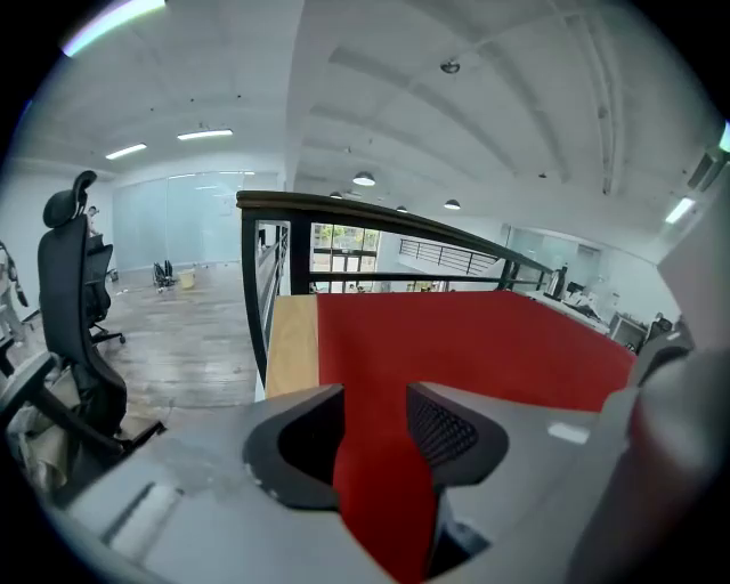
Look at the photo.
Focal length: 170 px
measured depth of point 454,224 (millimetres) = 6516
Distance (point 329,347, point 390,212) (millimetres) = 483
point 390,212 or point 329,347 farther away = point 390,212
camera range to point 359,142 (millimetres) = 3745
